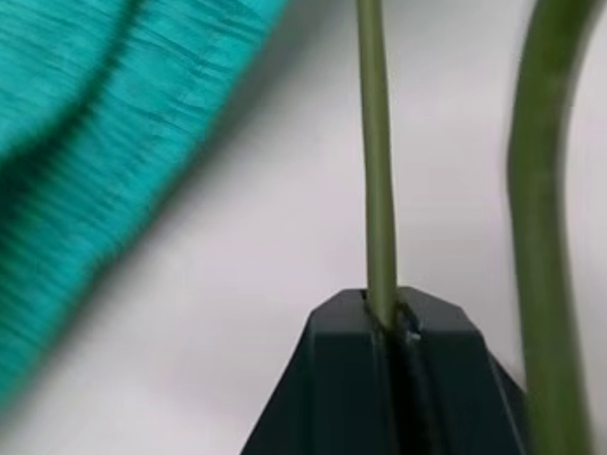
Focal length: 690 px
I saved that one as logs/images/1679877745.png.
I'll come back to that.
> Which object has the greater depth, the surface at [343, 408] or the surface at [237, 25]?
The surface at [237, 25]
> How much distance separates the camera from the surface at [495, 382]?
Approximately 6.7 cm
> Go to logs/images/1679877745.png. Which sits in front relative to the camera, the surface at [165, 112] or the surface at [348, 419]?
The surface at [348, 419]
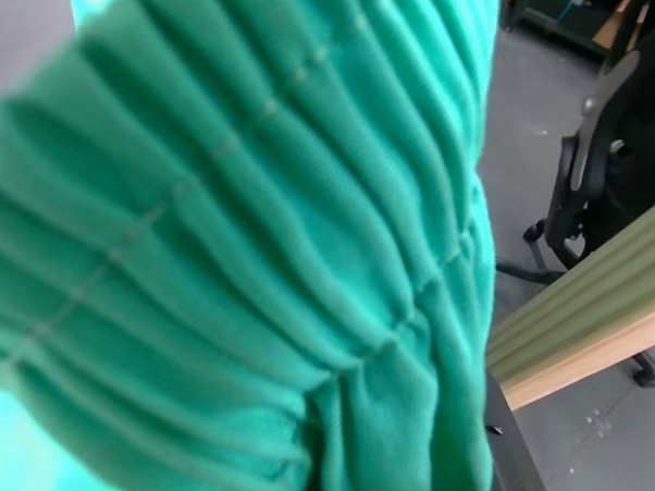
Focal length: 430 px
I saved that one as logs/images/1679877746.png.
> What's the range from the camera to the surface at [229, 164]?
Approximately 9.3 cm
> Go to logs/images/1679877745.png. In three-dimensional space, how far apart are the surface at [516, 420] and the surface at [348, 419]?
Approximately 1.6 cm
